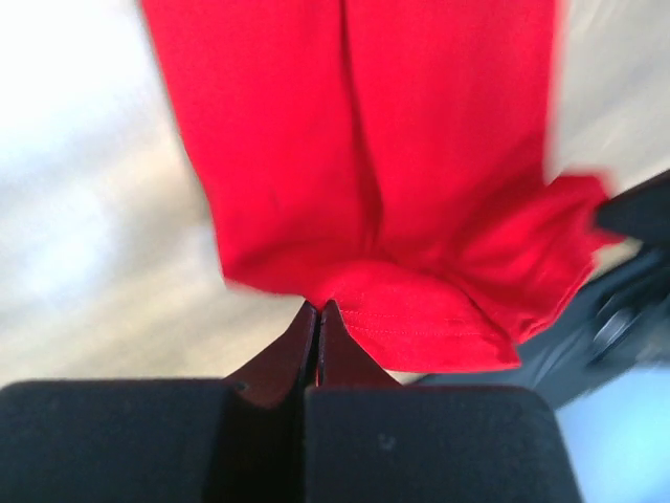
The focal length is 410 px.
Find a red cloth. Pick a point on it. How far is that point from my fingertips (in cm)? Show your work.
Where the fingertips would meet: at (320, 308), depth ≈ 14.9 cm
Red cloth: at (363, 135), depth ≈ 20.8 cm
Forward = object depth - fingertip depth = 20.8 - 14.9 = 5.9 cm
Right of the fingertips ≈ 2.0 cm
Down from the fingertips ≈ -8.0 cm
Total distance = √(forward² + right² + down²) = √(5.9² + 2.0² + (-8.0)²) = 10.1 cm
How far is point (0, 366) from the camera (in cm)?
19.7
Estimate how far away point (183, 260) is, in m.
0.206
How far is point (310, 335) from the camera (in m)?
0.107
